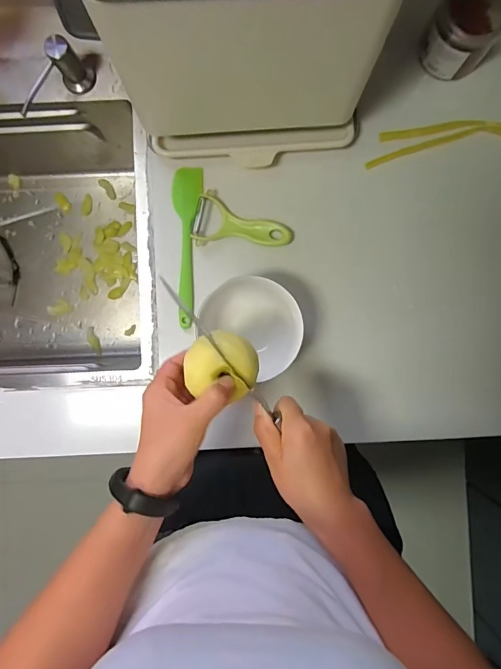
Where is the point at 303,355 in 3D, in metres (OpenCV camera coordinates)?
(0.071, 0.028, 0.526)

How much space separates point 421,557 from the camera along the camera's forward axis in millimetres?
1736

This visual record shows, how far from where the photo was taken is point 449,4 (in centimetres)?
46.6

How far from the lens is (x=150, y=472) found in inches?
13.58

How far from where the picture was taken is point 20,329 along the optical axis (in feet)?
2.457

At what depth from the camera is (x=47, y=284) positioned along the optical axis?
0.750 meters

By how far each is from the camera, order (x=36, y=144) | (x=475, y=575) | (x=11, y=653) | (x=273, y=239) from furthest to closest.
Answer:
1. (x=475, y=575)
2. (x=36, y=144)
3. (x=273, y=239)
4. (x=11, y=653)

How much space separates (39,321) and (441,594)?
184.7 centimetres

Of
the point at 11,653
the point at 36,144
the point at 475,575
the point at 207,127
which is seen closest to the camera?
the point at 11,653

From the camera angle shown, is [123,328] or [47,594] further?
[123,328]

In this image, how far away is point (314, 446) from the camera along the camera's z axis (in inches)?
14.48

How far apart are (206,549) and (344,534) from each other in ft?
0.421

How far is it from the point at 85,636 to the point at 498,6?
77.8 cm

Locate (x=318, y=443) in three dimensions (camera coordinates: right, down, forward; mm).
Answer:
(64, 101, 371)

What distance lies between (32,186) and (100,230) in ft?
0.526

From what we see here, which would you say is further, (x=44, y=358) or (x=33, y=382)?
(x=44, y=358)

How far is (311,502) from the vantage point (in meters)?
0.360

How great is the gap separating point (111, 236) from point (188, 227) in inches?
11.15

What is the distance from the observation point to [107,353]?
0.745 meters

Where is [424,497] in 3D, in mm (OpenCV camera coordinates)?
(767, 711, 1752)

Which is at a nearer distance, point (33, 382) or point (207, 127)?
point (207, 127)

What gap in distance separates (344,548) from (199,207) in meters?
0.417

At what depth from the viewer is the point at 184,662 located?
0.214 metres
